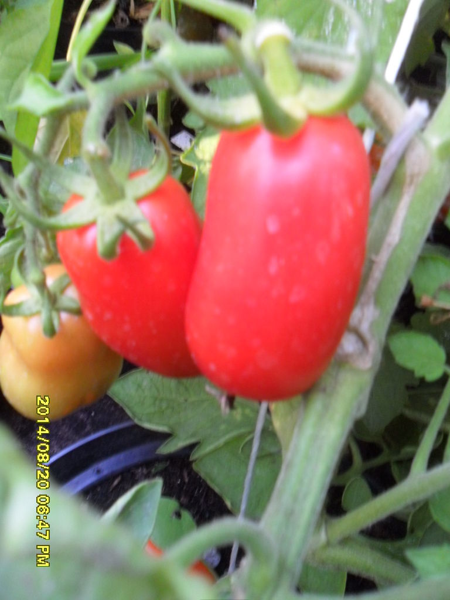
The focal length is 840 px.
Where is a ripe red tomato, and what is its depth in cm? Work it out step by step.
Location: (279, 255)
Edge pixels: (246, 395), (313, 119)
Size in pixels = sqrt((313 - 246)^2 + (395 - 119)^2) = 284 px
True size ≈ 6.5 cm
Depth = focal length * true size / size in pixels = 840 * 6.5 / 284 = 19.2 cm
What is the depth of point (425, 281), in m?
0.24
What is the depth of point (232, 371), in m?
0.20
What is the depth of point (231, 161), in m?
0.19
